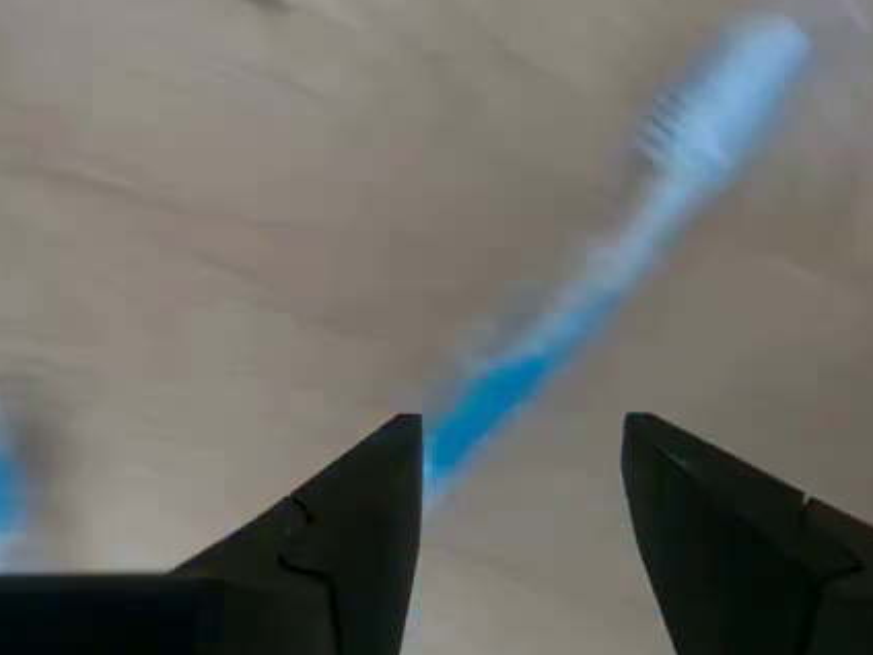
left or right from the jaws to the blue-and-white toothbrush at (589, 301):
Right.
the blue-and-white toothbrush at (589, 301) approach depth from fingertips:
4.2 cm.
